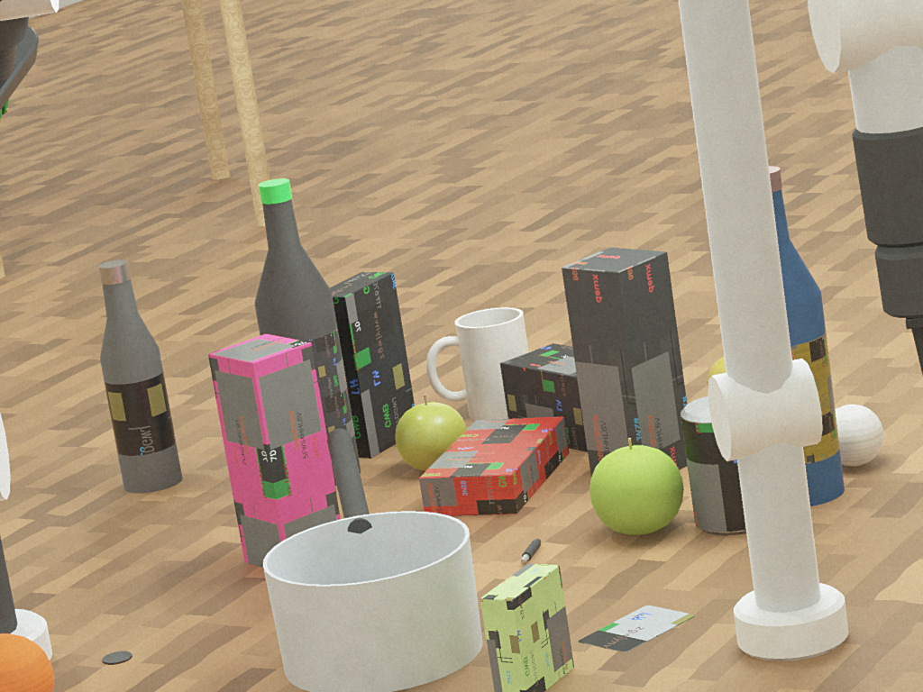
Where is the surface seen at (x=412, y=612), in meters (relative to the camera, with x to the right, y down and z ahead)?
(-0.039, 0.211, 2.343)

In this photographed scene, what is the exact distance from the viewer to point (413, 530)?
2.483m

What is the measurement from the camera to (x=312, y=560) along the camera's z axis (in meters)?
2.478

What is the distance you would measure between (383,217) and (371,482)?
3.843 feet

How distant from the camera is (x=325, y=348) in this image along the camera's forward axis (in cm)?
286.6

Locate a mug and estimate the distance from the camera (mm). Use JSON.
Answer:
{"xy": [482, 359], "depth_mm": 3009}

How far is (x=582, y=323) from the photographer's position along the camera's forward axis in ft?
9.025

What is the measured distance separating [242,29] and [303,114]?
840 mm

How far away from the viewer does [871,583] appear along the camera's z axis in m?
2.430

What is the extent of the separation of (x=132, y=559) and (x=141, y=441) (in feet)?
0.691

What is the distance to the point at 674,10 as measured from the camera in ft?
17.399

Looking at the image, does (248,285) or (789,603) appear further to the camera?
(248,285)

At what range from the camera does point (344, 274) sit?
373.7cm

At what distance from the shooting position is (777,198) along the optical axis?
101.80 inches

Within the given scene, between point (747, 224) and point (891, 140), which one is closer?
point (891, 140)

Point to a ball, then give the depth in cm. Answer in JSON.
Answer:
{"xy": [858, 434], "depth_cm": 269.1}

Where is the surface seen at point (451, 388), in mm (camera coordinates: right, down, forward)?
(-11, 46, 3165)

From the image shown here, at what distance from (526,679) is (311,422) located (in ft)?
1.501

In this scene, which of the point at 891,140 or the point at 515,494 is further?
the point at 515,494
